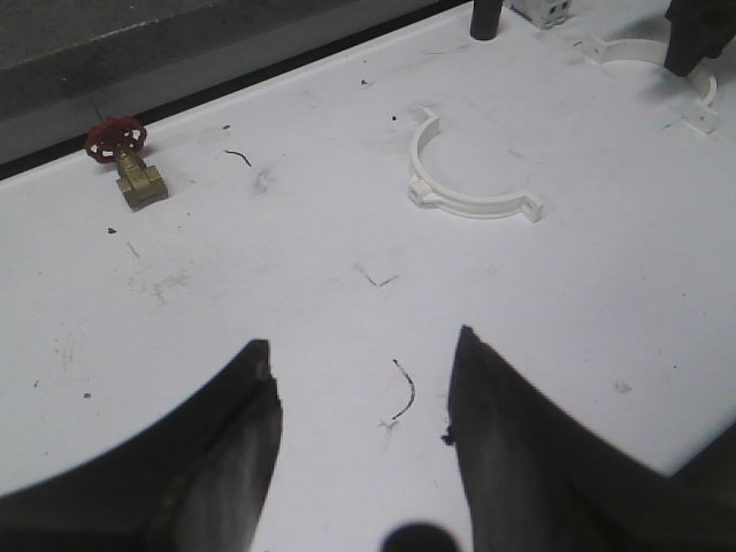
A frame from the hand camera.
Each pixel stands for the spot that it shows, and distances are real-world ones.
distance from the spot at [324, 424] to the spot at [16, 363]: 0.22 metres
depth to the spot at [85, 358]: 0.39 metres
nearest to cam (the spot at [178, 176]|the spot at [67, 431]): The spot at [67, 431]
